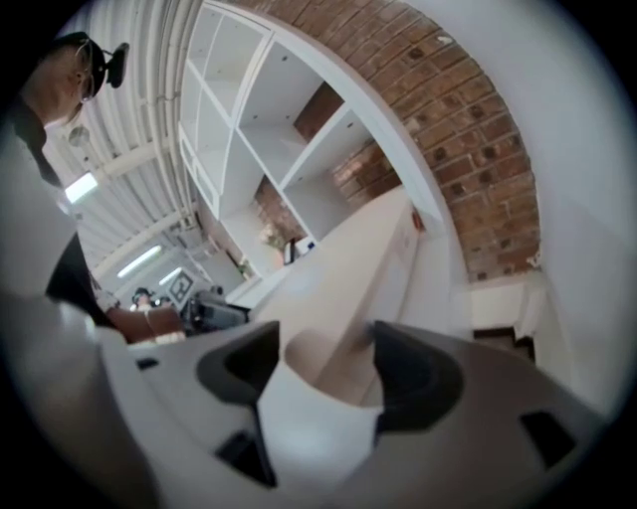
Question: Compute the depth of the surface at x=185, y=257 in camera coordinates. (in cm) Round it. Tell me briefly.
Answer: Maybe 325 centimeters.

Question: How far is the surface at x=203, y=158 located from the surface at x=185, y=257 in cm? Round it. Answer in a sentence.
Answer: The distance is about 409 centimeters.

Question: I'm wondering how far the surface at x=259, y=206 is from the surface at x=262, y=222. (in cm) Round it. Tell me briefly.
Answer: About 12 centimeters.

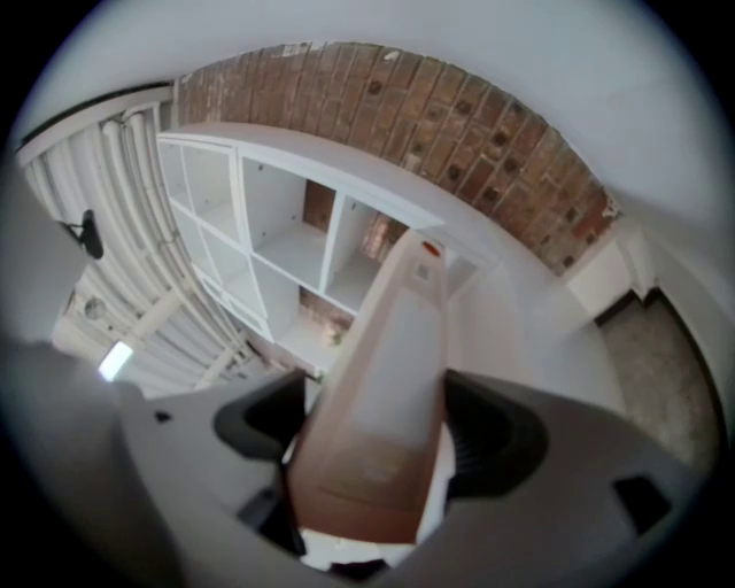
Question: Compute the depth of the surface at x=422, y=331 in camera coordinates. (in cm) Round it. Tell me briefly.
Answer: Maybe 10 centimeters.

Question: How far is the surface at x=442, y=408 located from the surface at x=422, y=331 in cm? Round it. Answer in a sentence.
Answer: The distance is about 5 centimeters.

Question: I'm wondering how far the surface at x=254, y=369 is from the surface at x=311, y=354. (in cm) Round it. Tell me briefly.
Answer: About 417 centimeters.

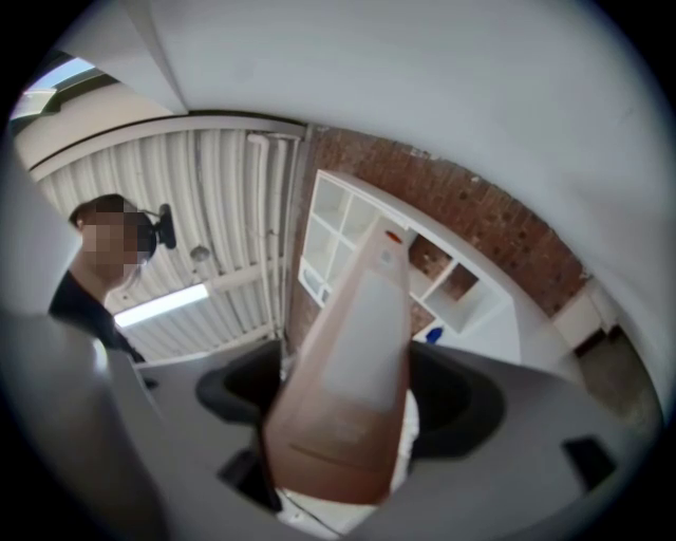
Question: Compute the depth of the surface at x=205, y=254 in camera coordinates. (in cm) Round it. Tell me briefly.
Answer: Maybe 128 centimeters.

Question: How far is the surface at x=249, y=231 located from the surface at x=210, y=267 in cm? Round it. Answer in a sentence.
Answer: The distance is about 75 centimeters.

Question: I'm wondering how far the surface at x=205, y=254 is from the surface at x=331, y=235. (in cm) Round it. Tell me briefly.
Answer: About 126 centimeters.

